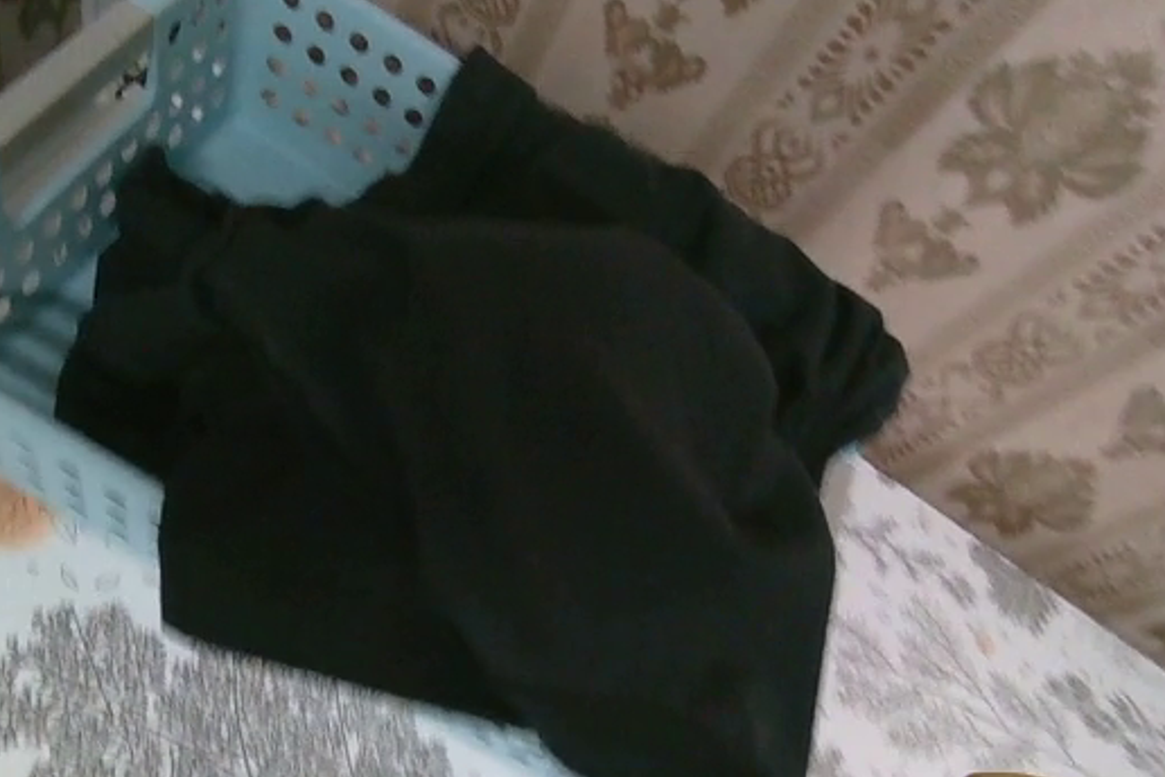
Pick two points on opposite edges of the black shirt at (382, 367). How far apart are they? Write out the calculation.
Real size: about 27.1 cm
Edges: (121, 232), (829, 598)
Size in the image = sqrt((829 - 121)^2 + (598 - 232)^2) = 797 px
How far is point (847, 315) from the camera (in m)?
0.333
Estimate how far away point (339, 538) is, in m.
0.223
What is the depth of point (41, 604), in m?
0.283
